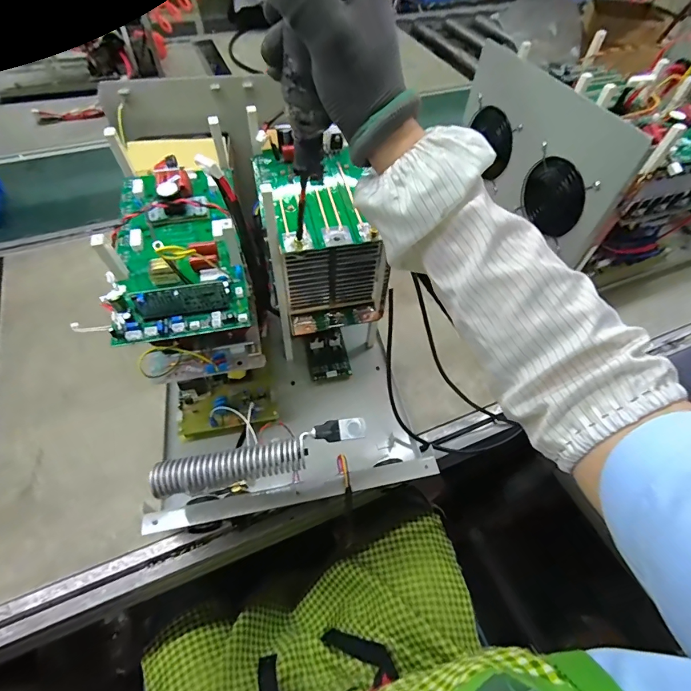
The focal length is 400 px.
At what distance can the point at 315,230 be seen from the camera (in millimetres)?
418

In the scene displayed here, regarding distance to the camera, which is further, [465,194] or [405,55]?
[405,55]

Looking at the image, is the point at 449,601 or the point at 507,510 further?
the point at 507,510

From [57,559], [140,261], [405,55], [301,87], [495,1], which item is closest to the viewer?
[301,87]

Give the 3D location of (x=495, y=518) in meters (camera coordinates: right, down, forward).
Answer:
(0.329, 0.377, 0.870)

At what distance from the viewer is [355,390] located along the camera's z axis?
58.2 cm

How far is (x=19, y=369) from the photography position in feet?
1.924

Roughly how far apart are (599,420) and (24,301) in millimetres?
796

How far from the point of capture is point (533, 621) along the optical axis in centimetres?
75.9

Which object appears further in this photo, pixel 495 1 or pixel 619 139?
pixel 495 1

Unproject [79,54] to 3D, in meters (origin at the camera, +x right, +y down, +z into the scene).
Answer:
(-0.743, -0.814, 1.114)

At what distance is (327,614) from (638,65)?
40.85 inches

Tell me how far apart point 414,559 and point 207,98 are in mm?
688

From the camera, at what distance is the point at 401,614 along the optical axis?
52.0 cm

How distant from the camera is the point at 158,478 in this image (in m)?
0.363

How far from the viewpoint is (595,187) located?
515 mm

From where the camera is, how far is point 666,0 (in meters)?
1.689

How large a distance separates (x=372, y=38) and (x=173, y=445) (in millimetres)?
486

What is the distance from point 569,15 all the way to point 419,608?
1.352 meters

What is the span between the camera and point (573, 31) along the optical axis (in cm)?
100.8

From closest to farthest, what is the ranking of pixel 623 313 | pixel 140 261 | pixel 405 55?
pixel 140 261, pixel 623 313, pixel 405 55

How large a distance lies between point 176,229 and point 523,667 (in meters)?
0.464

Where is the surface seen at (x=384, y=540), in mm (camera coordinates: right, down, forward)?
(59, 297, 607)
